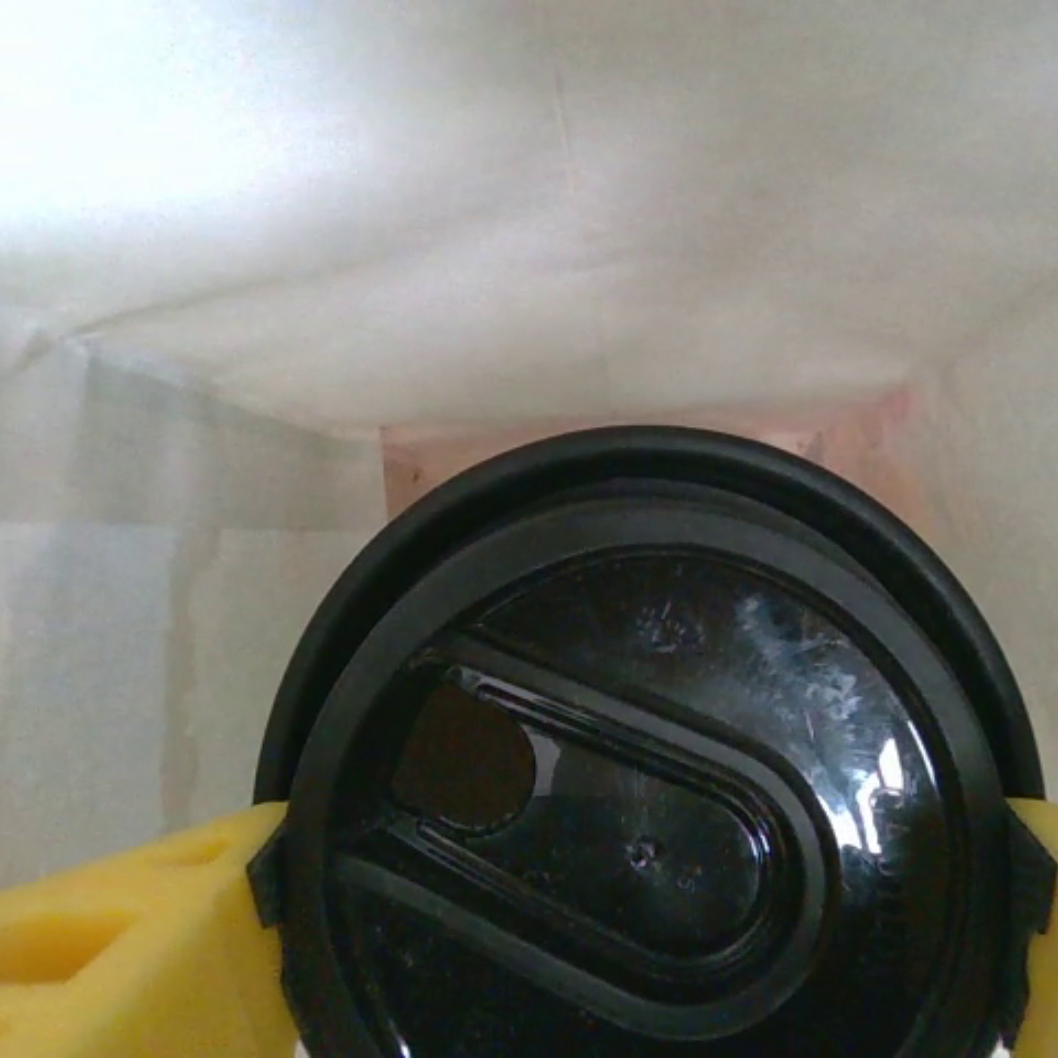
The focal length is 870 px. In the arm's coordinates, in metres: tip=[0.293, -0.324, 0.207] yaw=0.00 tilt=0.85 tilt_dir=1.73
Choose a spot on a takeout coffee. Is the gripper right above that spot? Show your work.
Takeout coffee: at (646, 750)
Spot straight below the gripper: (650, 850)
Gap right in the picture ≈ 0.001 m
Gap up in the picture ≈ 0.009 m
Picture right, in the arm's axes = (cos(yaw), sin(yaw)) = (cos(0.00), sin(0.00)) = (1.000, 0.000)
Picture up, in the arm's axes = (-sin(yaw), cos(yaw)) = (0.000, 1.000)
Move = gap right × picture right + gap up × picture up = 0.001 × (1.000, 0.000) + 0.009 × (0.000, 1.000) = (0.001, 0.009) m
Goal = tip + move = (0.293, -0.324) + (0.001, 0.009) = (0.294, -0.315) m
Distance to move = √(0.001² + 0.009²) = 0.009 m
Lined up (within 0.02 m)? 0.009 < 0.02, so yes
